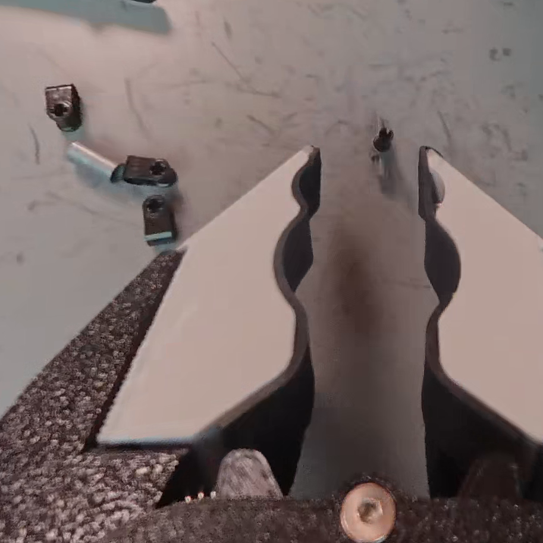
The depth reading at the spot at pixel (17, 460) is 7.3 centimetres.
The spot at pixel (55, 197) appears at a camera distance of 17.2 centimetres.
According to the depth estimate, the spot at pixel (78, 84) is 17.8 centimetres from the camera.
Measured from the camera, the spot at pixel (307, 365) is 8.1 centimetres away.
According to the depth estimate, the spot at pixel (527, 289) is 8.0 centimetres from the camera.
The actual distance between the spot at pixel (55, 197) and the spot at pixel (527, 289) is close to 14.9 centimetres.
